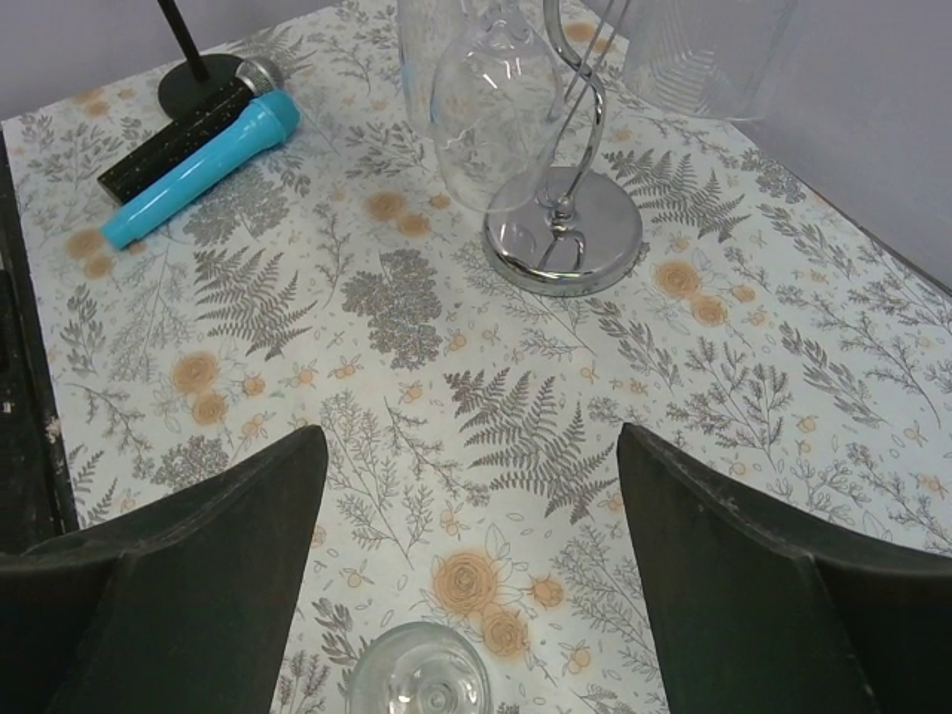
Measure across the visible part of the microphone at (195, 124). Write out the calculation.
Actual span ≈ 23.0 cm
Opposite edges: (107, 191), (275, 64)
Span in pixels = √((275 - 107)² + (191 - 64)²) = 211 px
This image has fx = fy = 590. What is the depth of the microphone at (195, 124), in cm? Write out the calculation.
Depth = focal length · actual span / span in pixels = 590 · 23.0 / 211 = 64.3 cm
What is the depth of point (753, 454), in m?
0.434
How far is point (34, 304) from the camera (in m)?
0.545
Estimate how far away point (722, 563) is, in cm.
8.7
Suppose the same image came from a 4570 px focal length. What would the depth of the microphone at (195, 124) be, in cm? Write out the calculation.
Depth = focal length · actual span / span in pixels = 4570 · 23.0 / 211 = 498.2 cm
